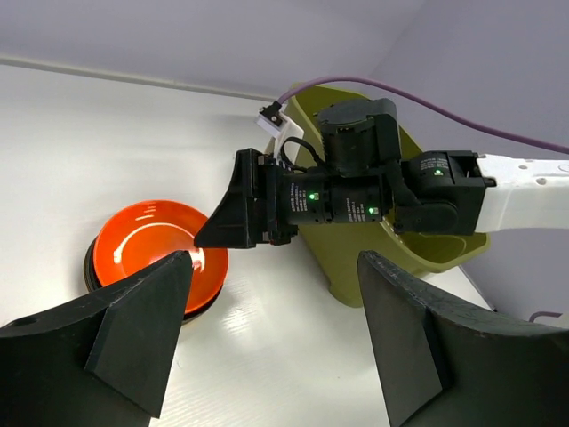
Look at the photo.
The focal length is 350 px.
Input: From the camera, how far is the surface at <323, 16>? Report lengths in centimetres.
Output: 75.1 centimetres
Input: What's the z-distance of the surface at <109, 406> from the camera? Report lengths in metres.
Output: 0.082 metres
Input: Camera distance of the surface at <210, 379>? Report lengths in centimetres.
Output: 38.0 centimetres
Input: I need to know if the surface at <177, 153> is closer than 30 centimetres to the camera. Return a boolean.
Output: false
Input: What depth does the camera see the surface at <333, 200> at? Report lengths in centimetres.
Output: 32.8 centimetres
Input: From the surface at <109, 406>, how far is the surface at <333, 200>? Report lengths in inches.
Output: 10.6 inches
